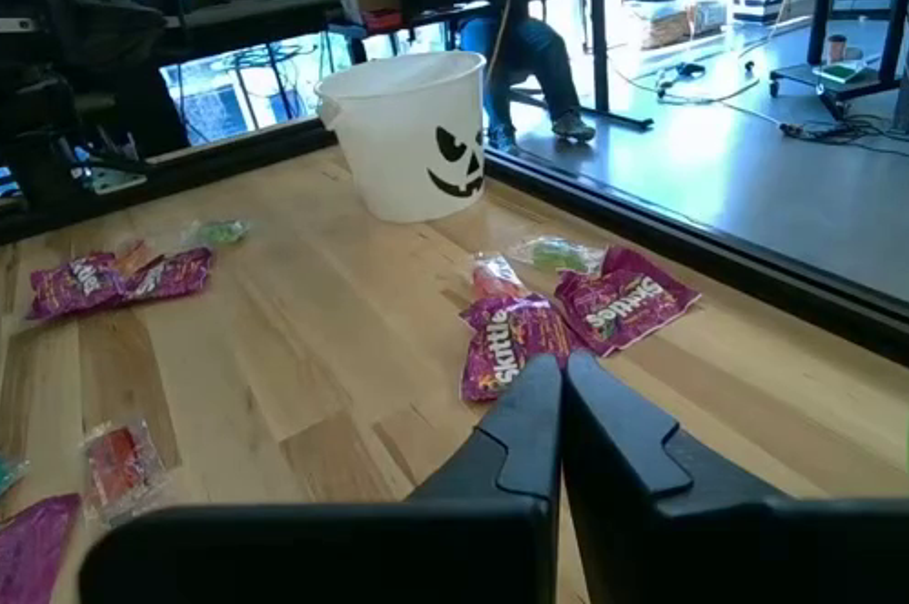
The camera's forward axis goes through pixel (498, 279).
**Question:** How would the fingertips need to move, in cm along the camera axes x right, y down, z forward, to reach the purple packet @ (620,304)? Give x, y, z.
**Answer:** 6.0, -0.2, 25.3

